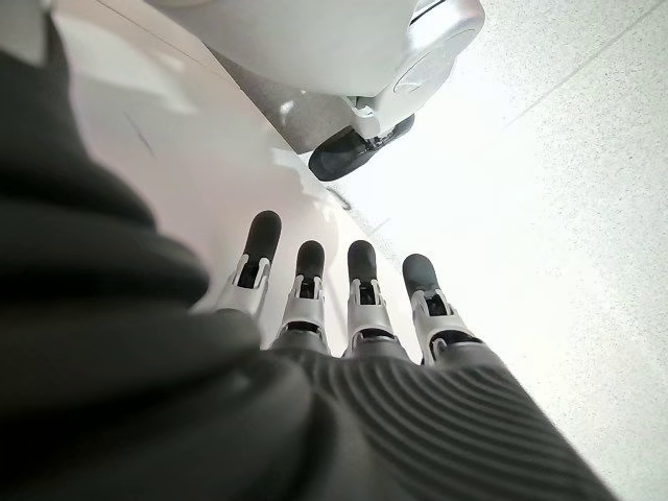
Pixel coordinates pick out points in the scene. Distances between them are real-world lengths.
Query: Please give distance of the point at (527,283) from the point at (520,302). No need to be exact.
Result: roughly 3 cm
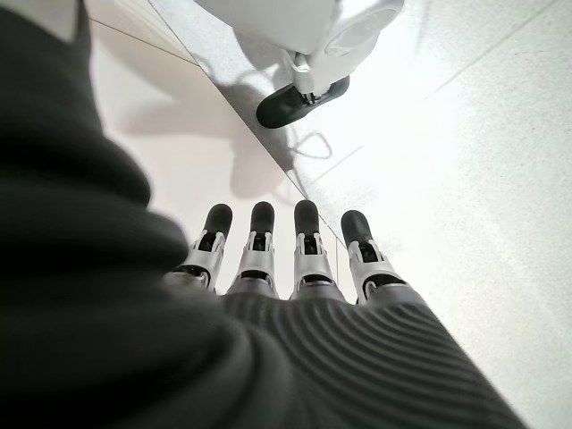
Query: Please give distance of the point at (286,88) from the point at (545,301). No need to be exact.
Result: roughly 60 cm
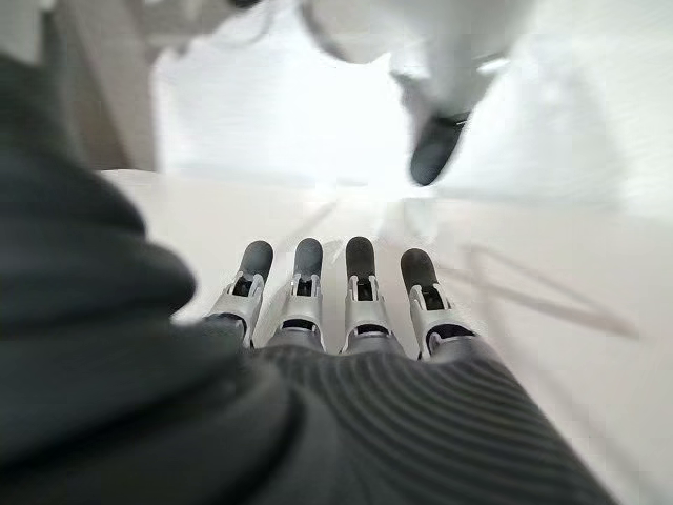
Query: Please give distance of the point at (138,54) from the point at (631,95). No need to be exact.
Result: roughly 71 cm
